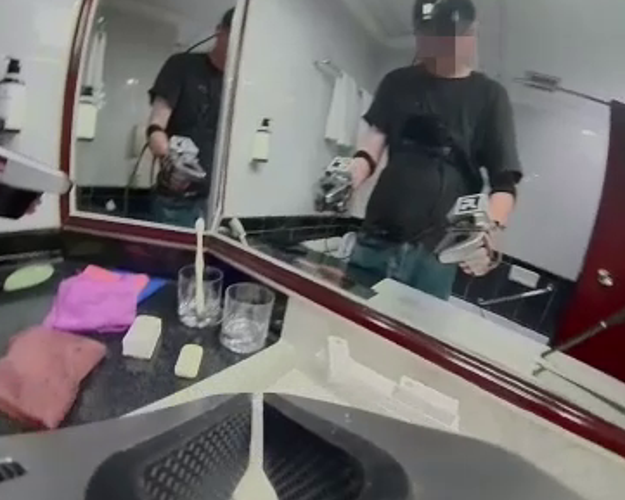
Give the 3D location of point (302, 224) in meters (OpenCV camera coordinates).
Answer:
(-0.053, -0.137, 1.376)

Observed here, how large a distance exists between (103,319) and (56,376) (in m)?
0.13

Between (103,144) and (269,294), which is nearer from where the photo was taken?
(269,294)

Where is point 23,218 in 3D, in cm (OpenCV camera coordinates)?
(-65.6, -8.1, 37.4)

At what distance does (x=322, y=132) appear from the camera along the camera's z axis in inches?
50.57

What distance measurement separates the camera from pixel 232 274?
48.8 cm

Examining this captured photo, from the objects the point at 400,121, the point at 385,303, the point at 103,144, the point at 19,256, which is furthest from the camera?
the point at 103,144

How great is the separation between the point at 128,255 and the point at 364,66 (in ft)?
5.53

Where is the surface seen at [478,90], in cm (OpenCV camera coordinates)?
(54.3, -49.7, 71.4)

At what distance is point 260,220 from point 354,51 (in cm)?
116.2

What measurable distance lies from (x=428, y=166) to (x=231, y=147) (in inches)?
26.23

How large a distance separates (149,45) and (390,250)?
1948 millimetres

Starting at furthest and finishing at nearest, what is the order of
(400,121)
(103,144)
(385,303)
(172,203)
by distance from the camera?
(103,144) > (172,203) > (400,121) > (385,303)

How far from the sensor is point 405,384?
0.935 feet

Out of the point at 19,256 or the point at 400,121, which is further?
the point at 400,121

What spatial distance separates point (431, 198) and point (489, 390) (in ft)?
2.27

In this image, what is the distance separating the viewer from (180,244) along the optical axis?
51.8 centimetres

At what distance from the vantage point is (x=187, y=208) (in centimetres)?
107.2

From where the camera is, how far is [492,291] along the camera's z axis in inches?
82.72

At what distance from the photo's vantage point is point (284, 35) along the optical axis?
88.3 centimetres

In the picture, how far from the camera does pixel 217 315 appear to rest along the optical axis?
43.8cm

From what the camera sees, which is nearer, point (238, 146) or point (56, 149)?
point (56, 149)

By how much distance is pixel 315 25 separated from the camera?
3.328ft
